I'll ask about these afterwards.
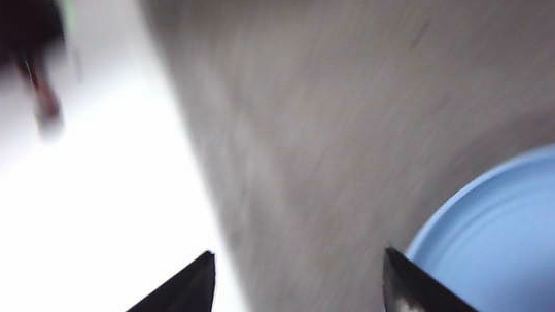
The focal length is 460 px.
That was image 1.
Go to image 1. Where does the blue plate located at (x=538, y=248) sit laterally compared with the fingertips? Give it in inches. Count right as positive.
+4.5
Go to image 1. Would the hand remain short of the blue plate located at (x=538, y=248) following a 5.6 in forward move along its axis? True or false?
False
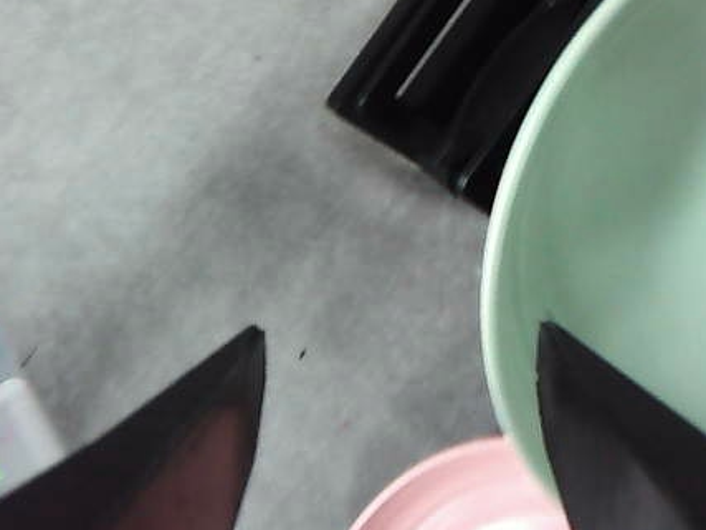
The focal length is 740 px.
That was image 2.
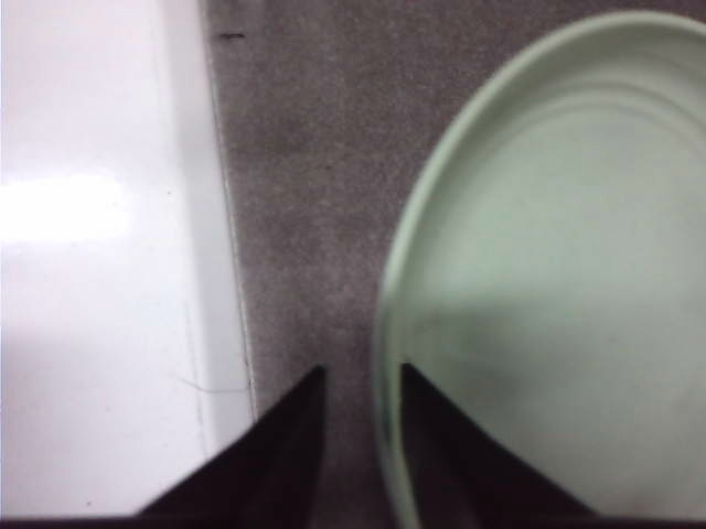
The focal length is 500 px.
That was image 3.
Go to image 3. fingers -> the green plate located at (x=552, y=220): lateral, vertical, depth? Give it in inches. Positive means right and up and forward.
(+2.8, +0.7, +3.1)
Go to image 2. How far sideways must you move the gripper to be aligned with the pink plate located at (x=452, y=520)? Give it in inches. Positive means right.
+0.9
